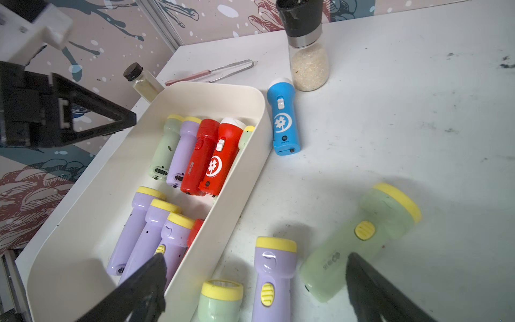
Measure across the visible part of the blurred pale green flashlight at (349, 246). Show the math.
Physical size ≈ 12.0 cm
Edge pixels: (305, 287), (406, 195)
Size in pixels = sqrt((406 - 305)^2 + (287 - 195)^2) = 137 px
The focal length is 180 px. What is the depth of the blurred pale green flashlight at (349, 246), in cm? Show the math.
Distance = focal length * physical size / size in pixels = 180 * 12.0 / 137 = 15.8 cm
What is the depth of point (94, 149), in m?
0.552
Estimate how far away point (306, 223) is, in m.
0.224
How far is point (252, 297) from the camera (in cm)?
21.0
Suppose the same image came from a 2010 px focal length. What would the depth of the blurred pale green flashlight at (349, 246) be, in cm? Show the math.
Distance = focal length * physical size / size in pixels = 2010 * 12.0 / 137 = 176.1 cm
